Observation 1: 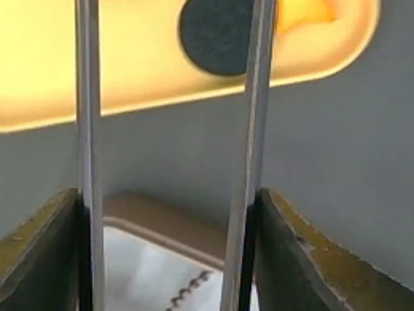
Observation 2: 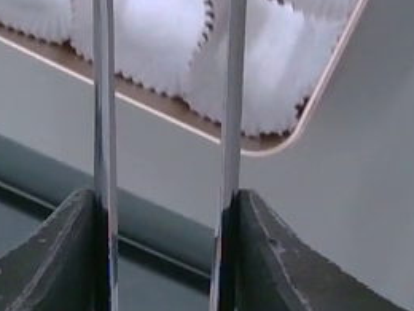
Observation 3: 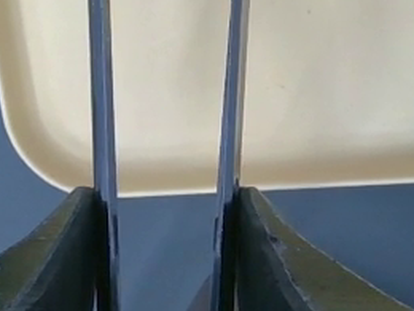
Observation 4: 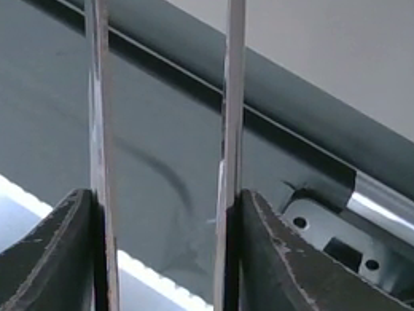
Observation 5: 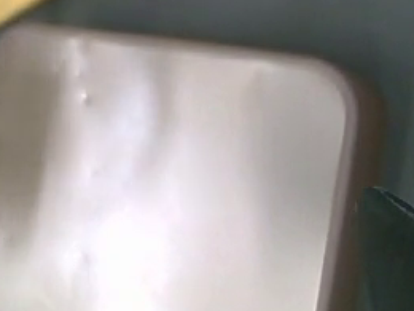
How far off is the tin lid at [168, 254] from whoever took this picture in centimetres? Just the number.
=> 26.6
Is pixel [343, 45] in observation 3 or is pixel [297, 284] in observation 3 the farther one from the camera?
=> pixel [343, 45] in observation 3
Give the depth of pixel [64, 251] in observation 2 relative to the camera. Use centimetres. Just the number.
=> 10.1
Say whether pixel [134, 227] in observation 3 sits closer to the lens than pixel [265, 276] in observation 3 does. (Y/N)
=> N
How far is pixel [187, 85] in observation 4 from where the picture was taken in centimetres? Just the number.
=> 31.6
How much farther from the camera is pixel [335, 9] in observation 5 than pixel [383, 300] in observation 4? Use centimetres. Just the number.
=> 21.1
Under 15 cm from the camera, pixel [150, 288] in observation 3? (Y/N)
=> N
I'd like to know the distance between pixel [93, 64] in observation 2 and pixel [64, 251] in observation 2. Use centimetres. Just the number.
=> 19.7
